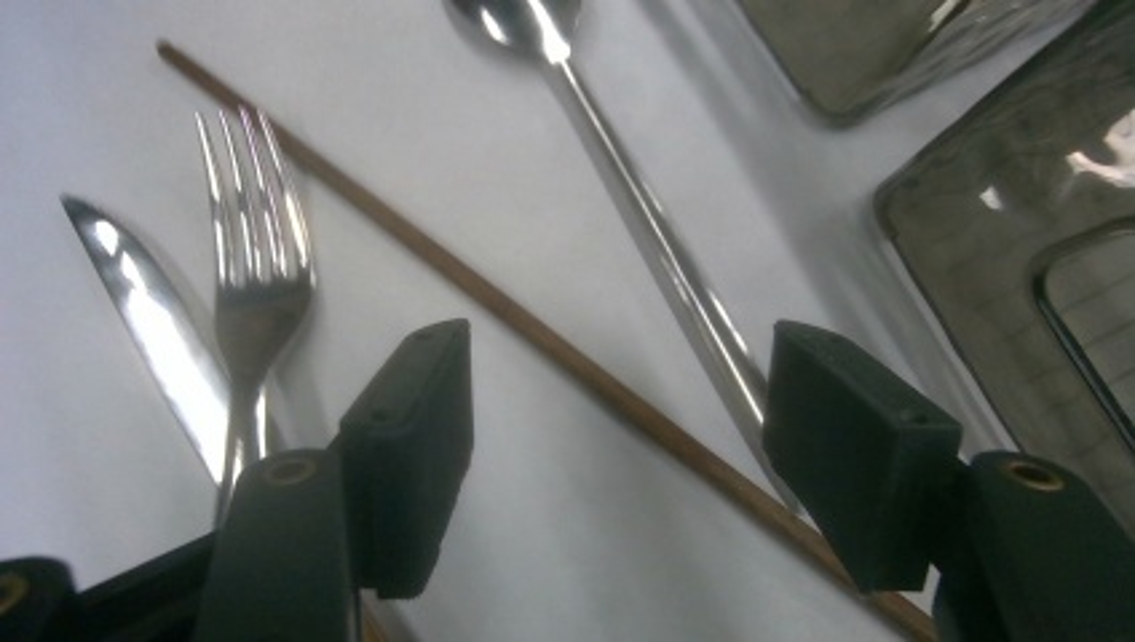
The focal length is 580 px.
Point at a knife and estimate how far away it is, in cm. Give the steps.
Pixel: (186, 370)
Opposite edges: (134, 342), (186, 314)
Size in pixels = √((186 − 134)² + (342 − 314)²) = 59 px
Actual size ≈ 1.4 cm
Depth = focal length × actual size / size in pixels = 580 × 1.4 / 59 = 13.8 cm
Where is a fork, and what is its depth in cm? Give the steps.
Pixel: (266, 274)
Opposite edges: (216, 316), (304, 312)
Size in pixels = √((304 − 216)² + (316 − 312)²) = 88 px
Actual size ≈ 2.2 cm
Depth = focal length × actual size / size in pixels = 580 × 2.2 / 88 = 14.5 cm
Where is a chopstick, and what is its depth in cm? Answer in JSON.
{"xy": [598, 381], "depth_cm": 14.1}
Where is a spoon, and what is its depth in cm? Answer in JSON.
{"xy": [517, 33], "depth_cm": 16.5}
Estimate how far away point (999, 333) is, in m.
0.131
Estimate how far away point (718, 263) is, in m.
0.152
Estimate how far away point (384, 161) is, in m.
0.155
